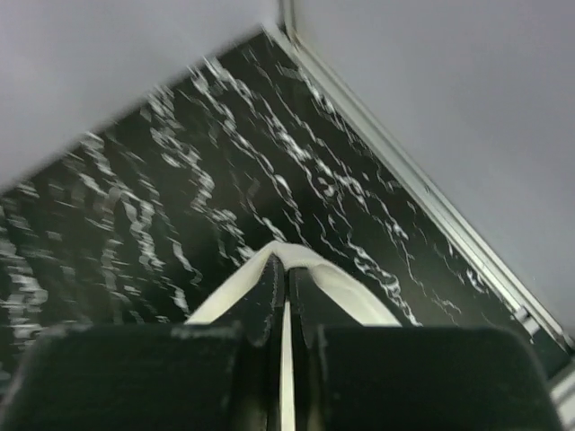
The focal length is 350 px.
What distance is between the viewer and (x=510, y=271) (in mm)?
505

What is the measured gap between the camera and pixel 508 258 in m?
0.504

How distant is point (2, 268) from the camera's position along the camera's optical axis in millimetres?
562

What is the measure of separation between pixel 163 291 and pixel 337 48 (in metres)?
0.472

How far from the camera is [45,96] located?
505 mm

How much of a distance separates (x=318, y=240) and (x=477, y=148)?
0.812 feet

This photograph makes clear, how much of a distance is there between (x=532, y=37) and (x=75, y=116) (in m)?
0.616

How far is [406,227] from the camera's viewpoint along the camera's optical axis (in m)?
0.536

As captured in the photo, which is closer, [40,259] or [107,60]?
[107,60]

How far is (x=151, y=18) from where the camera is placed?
50.5cm

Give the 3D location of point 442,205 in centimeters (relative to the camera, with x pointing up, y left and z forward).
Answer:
(2.2, -23.3, 53.9)

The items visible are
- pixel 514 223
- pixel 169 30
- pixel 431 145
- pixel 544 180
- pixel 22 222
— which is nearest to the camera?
pixel 544 180

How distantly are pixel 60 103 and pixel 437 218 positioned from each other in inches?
23.68

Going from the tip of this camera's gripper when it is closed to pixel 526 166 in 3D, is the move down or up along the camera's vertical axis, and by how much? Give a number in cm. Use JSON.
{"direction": "up", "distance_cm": 7.7}

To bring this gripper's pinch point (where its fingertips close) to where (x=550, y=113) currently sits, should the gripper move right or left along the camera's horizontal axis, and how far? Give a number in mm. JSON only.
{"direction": "right", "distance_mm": 240}

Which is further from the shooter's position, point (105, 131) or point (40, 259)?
point (105, 131)

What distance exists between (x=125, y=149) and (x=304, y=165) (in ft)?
1.012

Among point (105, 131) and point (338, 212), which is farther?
point (105, 131)

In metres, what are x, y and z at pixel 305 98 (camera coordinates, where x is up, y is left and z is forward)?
(0.208, -0.024, 0.602)

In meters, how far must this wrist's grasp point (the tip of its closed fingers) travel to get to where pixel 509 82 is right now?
0.320

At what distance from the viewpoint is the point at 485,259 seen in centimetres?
51.2

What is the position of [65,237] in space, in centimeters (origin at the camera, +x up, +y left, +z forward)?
(-3.0, 36.8, 56.8)

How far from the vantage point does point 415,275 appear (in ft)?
1.696

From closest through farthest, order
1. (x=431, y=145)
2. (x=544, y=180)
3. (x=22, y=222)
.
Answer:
(x=544, y=180), (x=431, y=145), (x=22, y=222)

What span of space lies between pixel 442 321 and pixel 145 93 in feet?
2.003

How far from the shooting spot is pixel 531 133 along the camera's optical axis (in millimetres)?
348

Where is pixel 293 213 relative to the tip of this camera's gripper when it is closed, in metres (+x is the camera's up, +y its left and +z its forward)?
(0.029, -0.005, 0.403)
